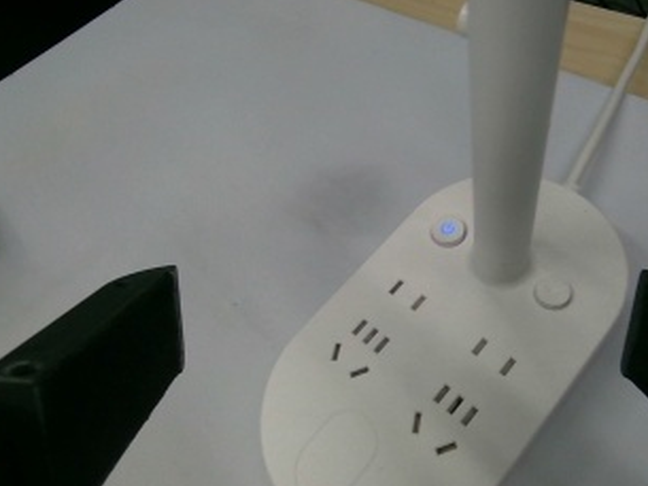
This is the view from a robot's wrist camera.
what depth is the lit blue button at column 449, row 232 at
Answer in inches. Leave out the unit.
8.1
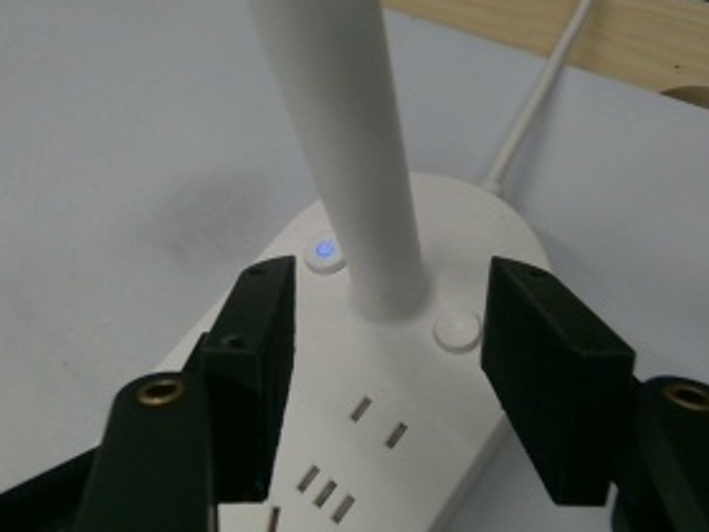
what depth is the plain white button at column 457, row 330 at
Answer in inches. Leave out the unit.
6.5
